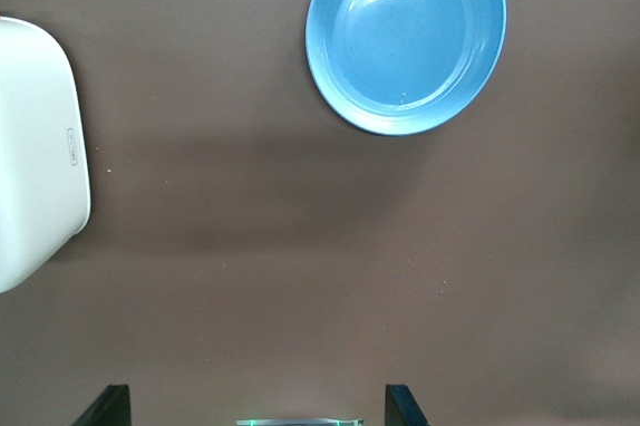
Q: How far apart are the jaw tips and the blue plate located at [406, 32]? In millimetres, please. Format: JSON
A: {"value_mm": 405}
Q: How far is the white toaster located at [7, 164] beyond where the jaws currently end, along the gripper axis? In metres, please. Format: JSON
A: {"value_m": 0.178}
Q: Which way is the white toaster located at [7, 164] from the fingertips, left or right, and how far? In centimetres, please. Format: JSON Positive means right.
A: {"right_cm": -20.8}
